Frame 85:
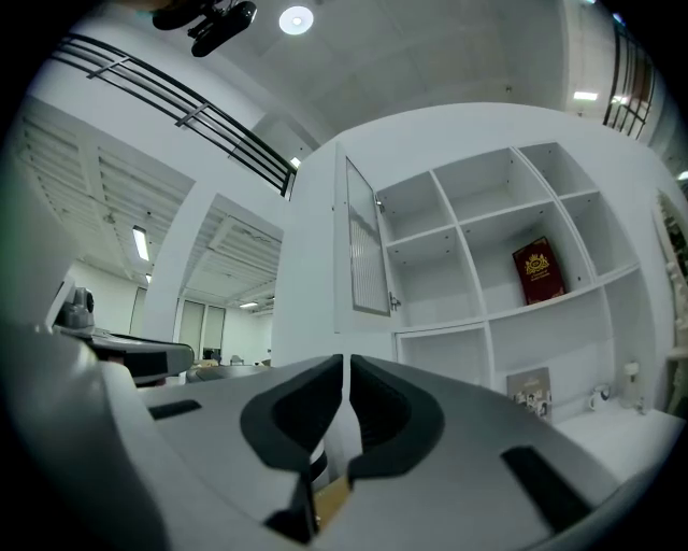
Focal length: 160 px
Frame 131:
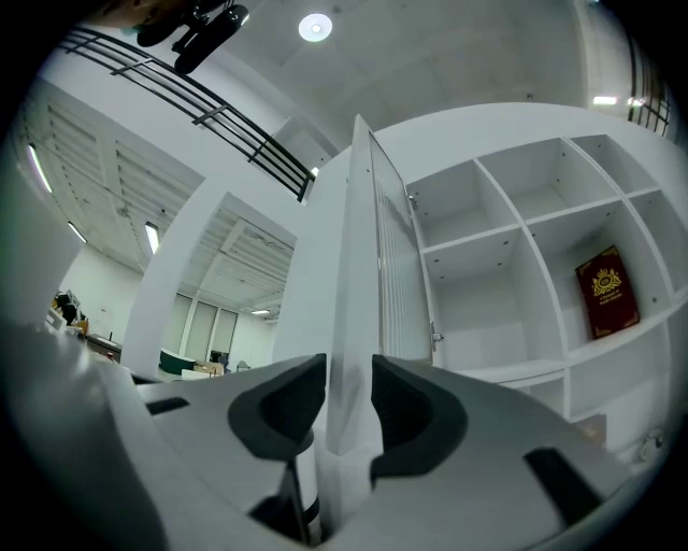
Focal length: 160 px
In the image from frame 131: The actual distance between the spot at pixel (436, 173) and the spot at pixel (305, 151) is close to 163.0 inches.
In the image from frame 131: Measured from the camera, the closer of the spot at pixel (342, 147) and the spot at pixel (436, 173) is the spot at pixel (436, 173).
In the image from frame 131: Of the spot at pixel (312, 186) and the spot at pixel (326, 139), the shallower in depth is the spot at pixel (312, 186).
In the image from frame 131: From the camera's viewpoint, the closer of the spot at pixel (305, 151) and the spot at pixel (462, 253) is the spot at pixel (462, 253).
